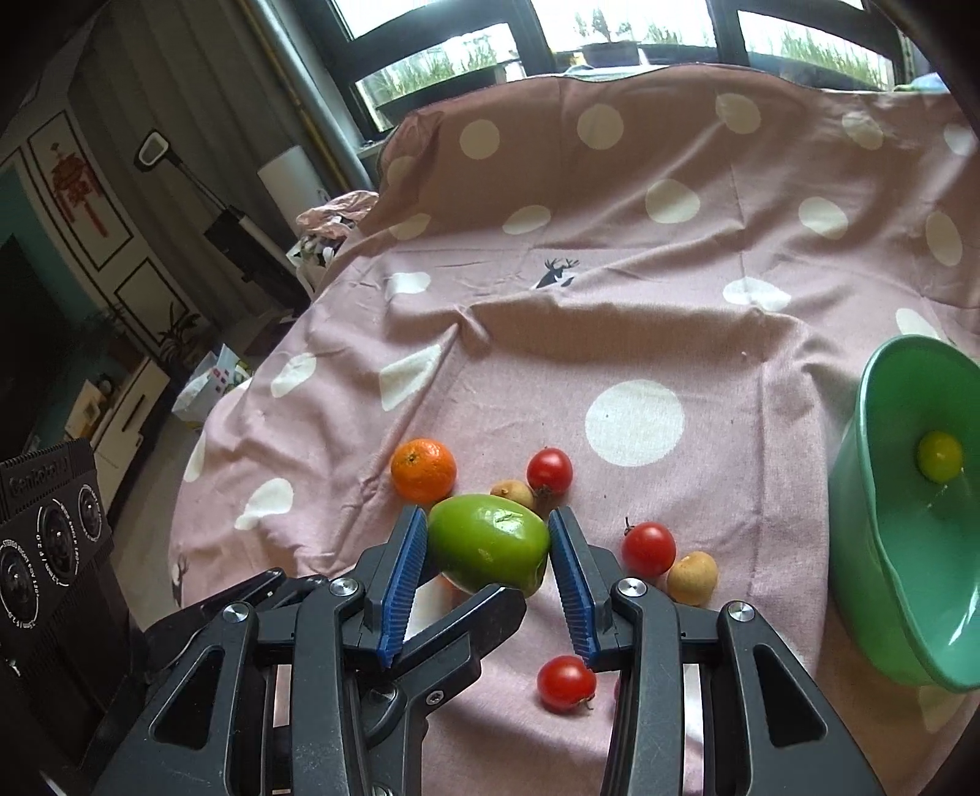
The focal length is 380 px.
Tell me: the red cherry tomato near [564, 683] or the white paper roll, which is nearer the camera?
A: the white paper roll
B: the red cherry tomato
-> B
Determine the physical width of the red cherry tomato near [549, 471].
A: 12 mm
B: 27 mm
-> B
